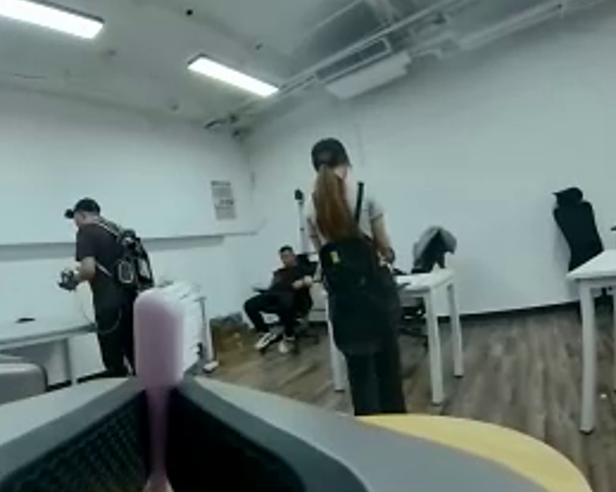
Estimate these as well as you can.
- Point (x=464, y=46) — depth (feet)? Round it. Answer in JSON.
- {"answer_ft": 11}
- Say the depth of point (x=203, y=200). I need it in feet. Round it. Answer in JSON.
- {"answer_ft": 15}
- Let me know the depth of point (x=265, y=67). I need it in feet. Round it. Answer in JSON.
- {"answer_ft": 14}
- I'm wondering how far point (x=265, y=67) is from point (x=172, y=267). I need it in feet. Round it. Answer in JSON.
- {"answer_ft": 9}
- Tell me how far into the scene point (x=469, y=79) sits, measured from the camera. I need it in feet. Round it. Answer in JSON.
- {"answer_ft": 12}
